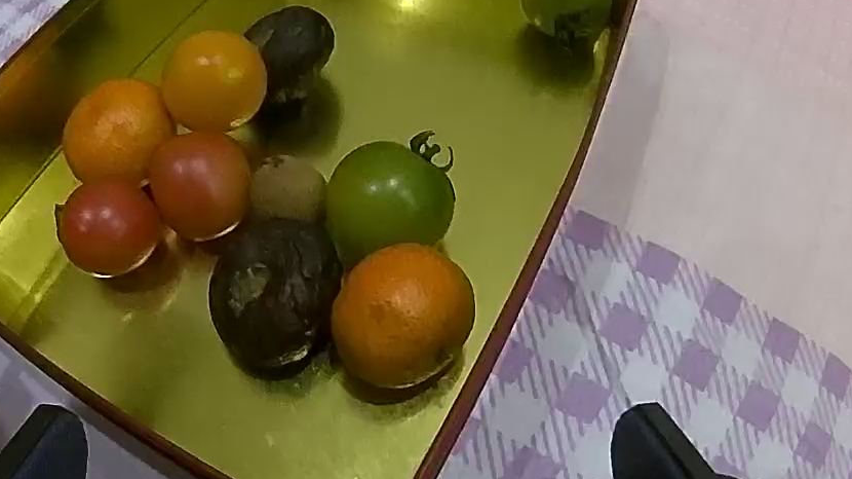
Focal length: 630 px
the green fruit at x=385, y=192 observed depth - 17 centimeters
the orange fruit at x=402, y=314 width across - 3 centimeters
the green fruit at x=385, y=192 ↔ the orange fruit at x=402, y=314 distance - 4 centimeters
